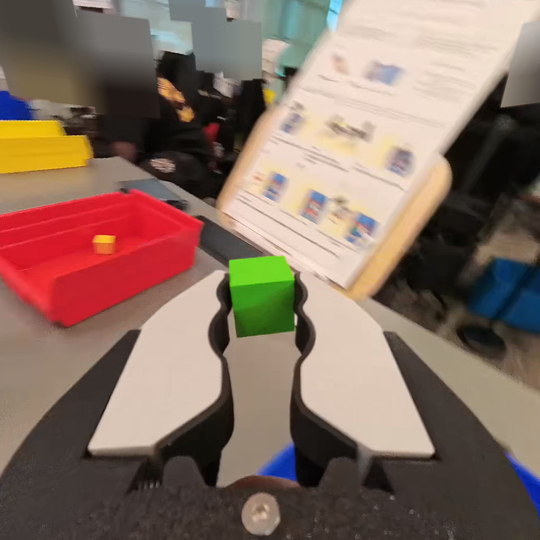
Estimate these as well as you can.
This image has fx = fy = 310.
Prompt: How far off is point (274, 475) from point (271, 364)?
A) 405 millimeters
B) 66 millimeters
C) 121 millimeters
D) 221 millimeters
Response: D)

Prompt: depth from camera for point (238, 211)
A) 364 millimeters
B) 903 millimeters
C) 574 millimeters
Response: C)

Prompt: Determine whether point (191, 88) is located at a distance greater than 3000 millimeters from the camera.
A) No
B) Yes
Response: A)

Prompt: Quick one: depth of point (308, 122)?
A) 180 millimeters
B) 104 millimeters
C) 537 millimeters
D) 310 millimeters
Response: C)

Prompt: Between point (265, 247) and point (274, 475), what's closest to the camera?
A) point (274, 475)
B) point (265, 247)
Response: A)

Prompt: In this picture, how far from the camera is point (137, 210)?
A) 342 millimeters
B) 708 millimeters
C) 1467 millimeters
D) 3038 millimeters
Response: B)

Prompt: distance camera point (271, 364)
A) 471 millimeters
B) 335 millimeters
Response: A)

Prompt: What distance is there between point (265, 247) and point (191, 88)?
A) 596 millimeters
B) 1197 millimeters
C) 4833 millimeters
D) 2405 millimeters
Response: B)

